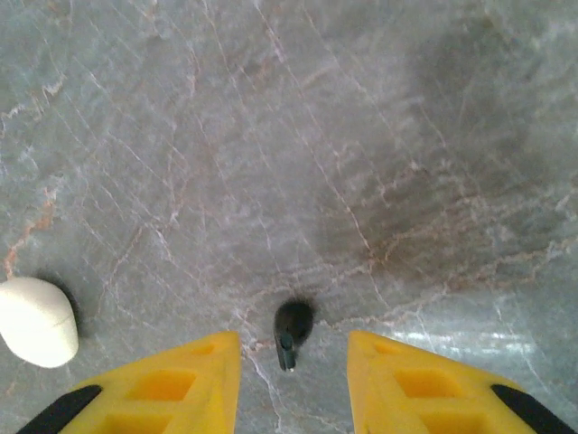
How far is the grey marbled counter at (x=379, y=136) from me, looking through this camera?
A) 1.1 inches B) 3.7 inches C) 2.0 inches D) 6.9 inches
B) 3.7 inches
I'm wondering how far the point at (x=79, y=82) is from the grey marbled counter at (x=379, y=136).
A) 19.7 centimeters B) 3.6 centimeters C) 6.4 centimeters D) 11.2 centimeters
D) 11.2 centimeters
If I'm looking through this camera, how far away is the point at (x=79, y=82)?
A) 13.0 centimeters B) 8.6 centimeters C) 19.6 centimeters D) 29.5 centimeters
A) 13.0 centimeters
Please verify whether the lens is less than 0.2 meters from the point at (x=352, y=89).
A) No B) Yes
B) Yes
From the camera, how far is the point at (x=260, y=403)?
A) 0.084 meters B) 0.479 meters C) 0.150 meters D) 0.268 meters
C) 0.150 meters
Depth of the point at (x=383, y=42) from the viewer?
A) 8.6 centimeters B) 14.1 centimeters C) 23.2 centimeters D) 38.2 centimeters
A) 8.6 centimeters
